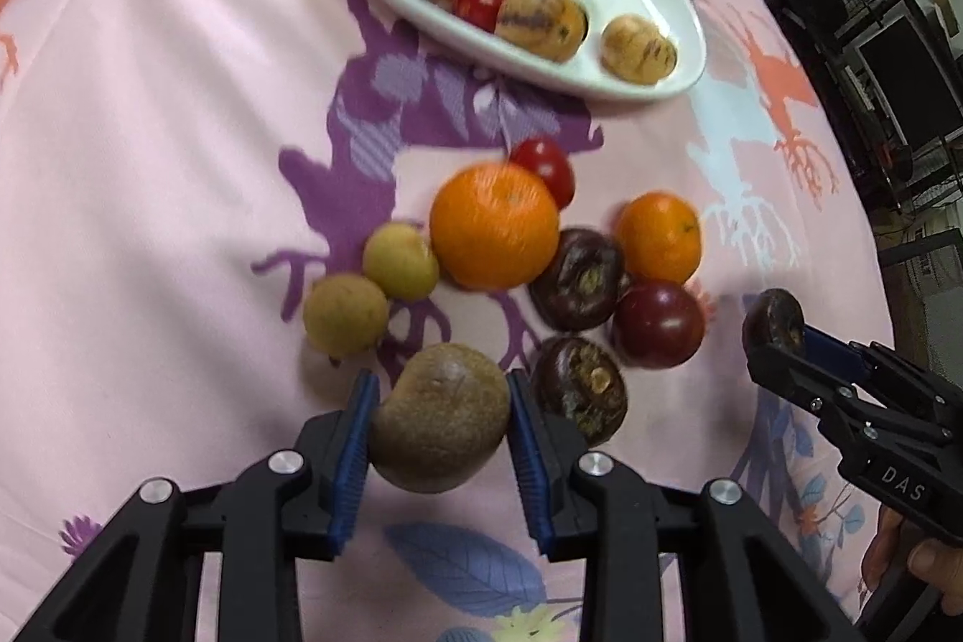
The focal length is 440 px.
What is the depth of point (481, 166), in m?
0.151
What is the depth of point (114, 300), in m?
0.131
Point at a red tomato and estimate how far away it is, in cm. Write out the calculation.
Pixel: (540, 156)
Endpoints: (522, 142), (574, 192)
Size in pixels = sqrt((574 - 522)^2 + (192 - 142)^2) = 72 px
Actual size ≈ 3.0 cm
Depth = focal length * actual size / size in pixels = 440 * 3.0 / 72 = 18.3 cm
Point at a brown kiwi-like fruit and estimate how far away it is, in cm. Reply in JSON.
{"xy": [444, 416], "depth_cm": 9.6}
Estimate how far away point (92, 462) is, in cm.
11.1
